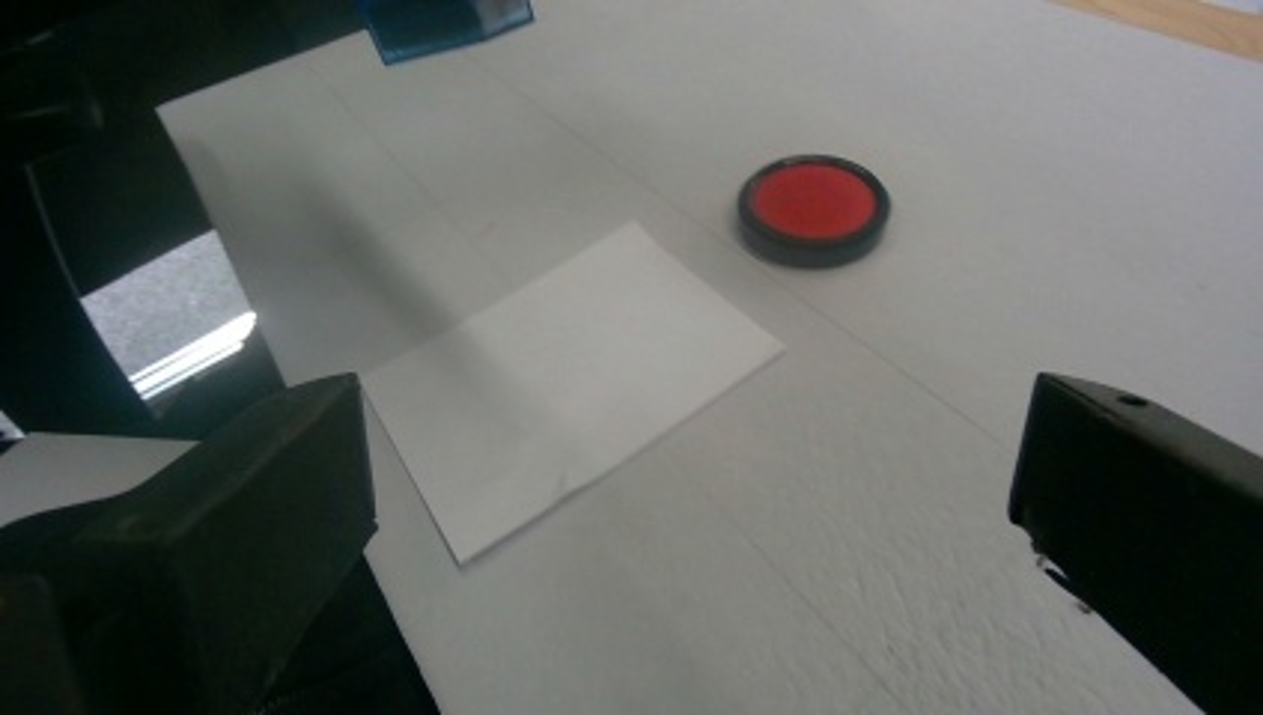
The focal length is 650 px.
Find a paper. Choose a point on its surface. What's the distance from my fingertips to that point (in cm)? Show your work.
Where the fingertips would meet: pixel (681, 394), depth ~ 11.2 cm
Paper: pixel (576, 382), depth ~ 26.4 cm
Forward = object depth - fingertip depth = 26.4 - 11.2 = 15.2 cm
Right of the fingertips ~ -3.1 cm
Down from the fingertips ~ 0.4 cm
Total distance = sqrt(forward**2 + right**2 + down**2) = sqrt(15.2**2 + (-3.1)**2 + 0.4**2) = 15.5 cm
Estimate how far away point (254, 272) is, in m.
0.333
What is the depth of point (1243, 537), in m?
0.062
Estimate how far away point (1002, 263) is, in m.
0.278
